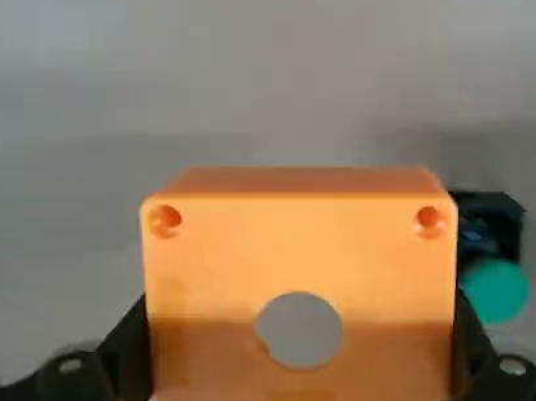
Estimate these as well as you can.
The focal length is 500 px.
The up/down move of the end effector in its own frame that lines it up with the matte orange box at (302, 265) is one inch up.
